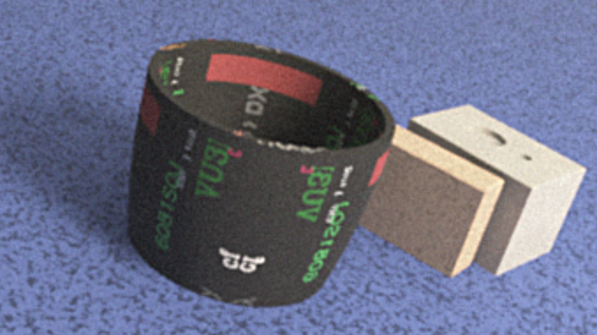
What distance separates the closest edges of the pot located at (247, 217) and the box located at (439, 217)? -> 2.6 cm
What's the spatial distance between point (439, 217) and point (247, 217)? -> 13.2 cm
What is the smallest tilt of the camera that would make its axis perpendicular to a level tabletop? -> 65°
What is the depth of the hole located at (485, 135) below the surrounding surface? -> 0.4 cm
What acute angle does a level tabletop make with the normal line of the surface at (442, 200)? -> 0°
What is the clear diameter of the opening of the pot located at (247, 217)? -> 10.4 cm
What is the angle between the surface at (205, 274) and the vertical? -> 10°
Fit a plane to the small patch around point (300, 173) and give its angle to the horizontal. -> 89°
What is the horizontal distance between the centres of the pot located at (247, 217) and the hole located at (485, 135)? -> 15.2 cm
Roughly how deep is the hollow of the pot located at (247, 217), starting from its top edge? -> 7.8 cm
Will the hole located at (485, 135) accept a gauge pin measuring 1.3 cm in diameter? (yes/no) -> Yes
